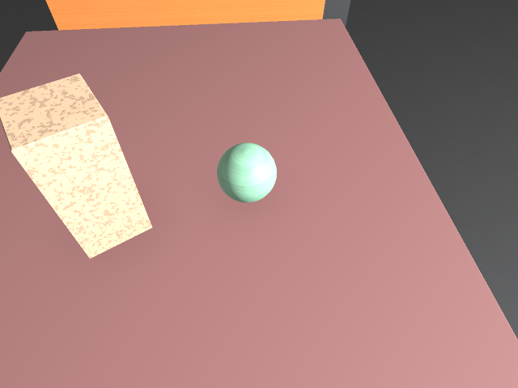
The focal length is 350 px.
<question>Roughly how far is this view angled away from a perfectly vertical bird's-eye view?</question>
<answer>Approximately 39 degrees</answer>
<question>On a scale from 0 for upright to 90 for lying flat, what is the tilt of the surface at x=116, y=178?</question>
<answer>Approximately 0 degrees</answer>
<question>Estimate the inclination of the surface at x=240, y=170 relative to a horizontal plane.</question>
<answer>Approximately 39 degrees</answer>
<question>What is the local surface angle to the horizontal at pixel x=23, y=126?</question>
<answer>Approximately 0 degrees</answer>
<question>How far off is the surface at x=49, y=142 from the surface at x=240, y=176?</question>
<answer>Approximately 6 in</answer>
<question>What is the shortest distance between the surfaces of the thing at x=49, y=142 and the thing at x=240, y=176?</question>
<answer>Approximately 3 in</answer>
